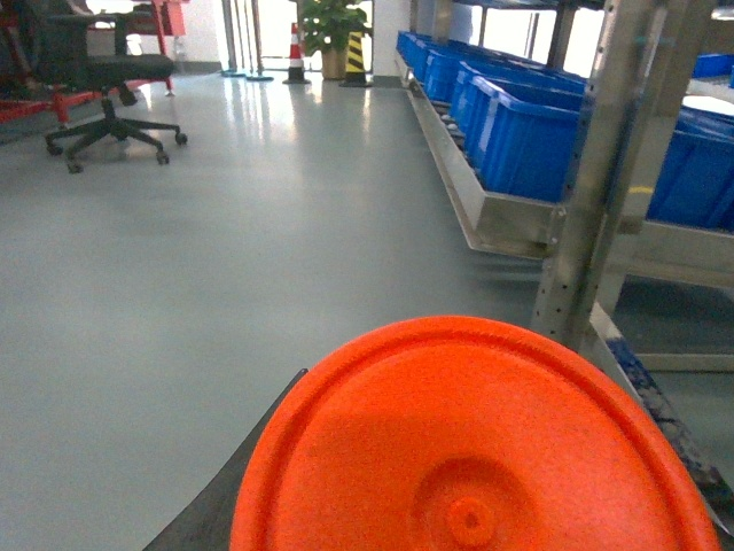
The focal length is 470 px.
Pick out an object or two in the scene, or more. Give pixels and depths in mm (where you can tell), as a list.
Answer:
- capacitor (470, 448): 78 mm
- traffic cone (297, 52)
- potted plant (333, 22)

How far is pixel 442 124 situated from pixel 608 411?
4.256 ft

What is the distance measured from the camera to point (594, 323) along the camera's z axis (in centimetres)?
77.7

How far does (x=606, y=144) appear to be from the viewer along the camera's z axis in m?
0.69

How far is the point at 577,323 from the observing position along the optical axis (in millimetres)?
841

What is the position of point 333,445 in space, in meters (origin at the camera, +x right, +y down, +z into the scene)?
(-0.007, 0.027, 0.078)

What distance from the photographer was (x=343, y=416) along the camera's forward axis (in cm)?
7.9

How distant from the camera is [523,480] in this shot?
0.07 meters

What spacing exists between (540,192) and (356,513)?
84.6 cm

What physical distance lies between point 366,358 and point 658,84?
0.71 m

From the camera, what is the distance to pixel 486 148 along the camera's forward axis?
89.5cm

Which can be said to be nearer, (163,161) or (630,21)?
(630,21)

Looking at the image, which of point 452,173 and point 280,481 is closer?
point 280,481

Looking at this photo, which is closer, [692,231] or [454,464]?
[454,464]

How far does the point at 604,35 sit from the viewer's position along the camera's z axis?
64.2 centimetres

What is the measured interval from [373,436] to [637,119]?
0.73m

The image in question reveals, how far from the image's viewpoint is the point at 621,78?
2.128 feet

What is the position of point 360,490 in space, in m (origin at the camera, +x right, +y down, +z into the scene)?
(-0.002, 0.033, 0.075)
